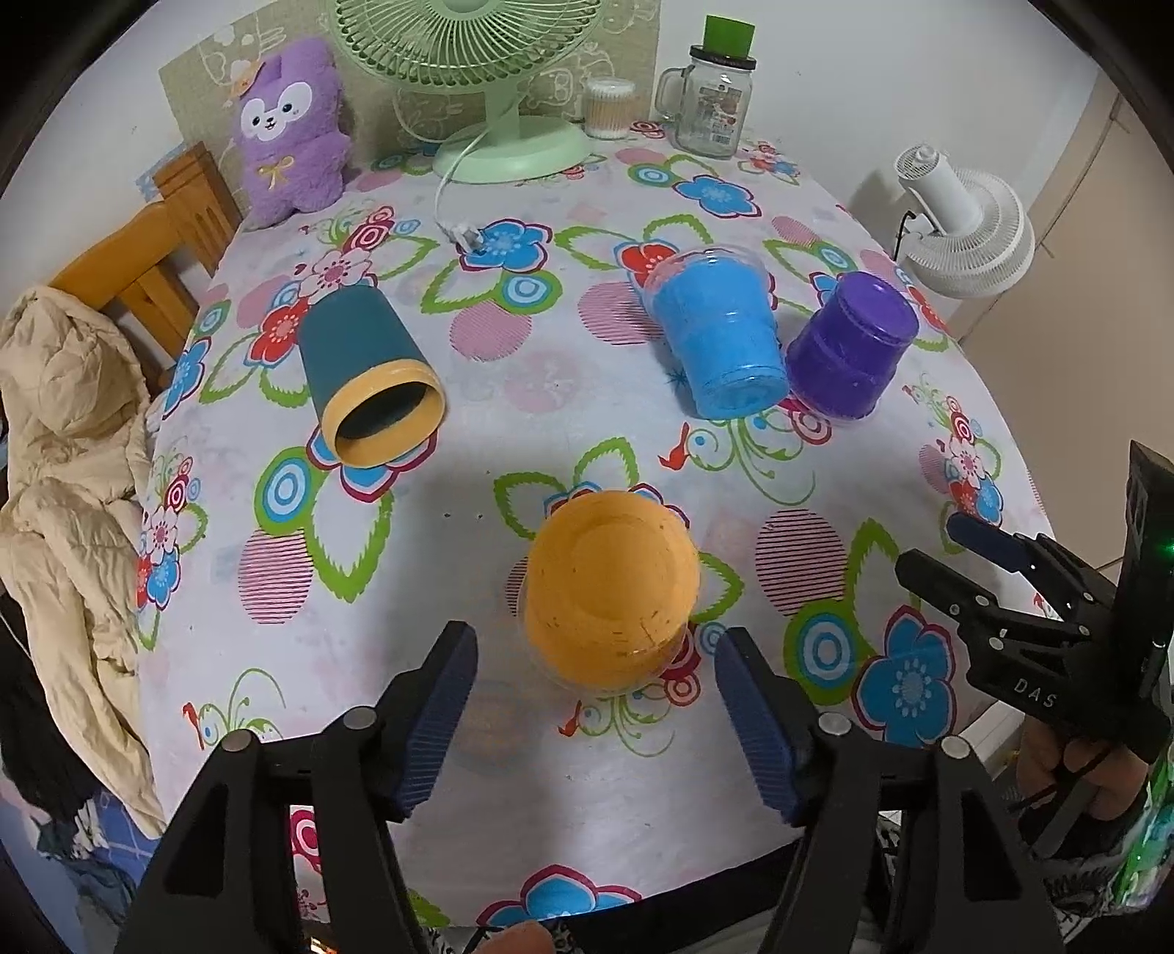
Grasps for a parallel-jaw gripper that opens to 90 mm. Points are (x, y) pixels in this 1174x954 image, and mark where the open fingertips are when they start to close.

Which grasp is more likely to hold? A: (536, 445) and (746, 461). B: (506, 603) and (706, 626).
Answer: B

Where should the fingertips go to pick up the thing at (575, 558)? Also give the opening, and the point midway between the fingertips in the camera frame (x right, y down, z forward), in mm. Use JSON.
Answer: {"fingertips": [[509, 557], [700, 636]], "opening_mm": 76, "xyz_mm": [5, 31, 161]}

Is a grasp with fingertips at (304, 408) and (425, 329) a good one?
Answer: Yes

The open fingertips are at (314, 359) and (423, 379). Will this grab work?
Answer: No

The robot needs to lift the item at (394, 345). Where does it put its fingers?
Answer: [[302, 407], [426, 330]]

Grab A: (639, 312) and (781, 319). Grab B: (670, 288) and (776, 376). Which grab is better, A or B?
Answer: A

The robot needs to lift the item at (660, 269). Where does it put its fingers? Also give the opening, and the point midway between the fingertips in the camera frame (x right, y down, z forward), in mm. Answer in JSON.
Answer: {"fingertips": [[652, 329], [789, 334]], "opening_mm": 83, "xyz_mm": [74, -100, 228]}

